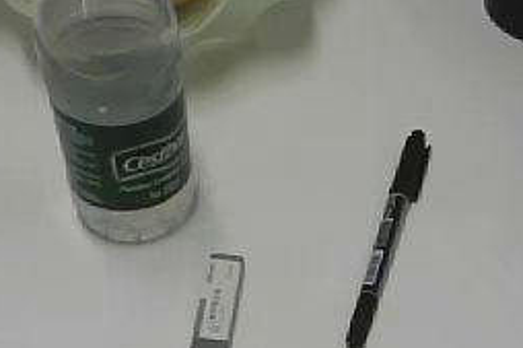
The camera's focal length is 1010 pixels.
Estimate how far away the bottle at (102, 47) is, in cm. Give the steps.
Real size ≈ 5.6 cm
Edges: (39, 58), (177, 35)
Apparent size = sqrt((177 - 39)^2 + (58 - 35)^2) = 140 px
Depth = focal length * real size / apparent size = 1010 * 5.6 / 140 = 40.4 cm
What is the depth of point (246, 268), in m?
0.475
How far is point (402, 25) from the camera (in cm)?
59.5
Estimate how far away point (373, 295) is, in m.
0.459
